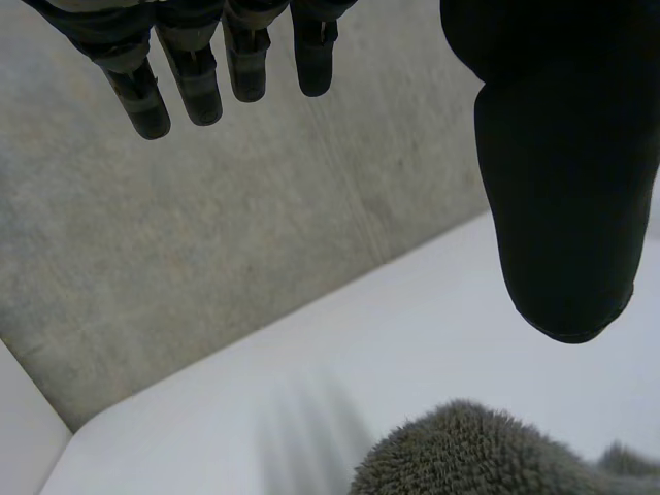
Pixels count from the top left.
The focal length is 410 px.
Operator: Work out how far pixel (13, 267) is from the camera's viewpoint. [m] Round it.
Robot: 0.58 metres
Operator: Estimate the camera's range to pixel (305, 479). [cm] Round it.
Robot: 34 centimetres
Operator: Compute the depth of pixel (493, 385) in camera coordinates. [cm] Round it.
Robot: 35 centimetres
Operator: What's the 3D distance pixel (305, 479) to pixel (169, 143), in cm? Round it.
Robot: 49 centimetres
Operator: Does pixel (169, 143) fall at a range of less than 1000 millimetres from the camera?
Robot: Yes
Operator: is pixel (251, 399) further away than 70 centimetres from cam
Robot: No
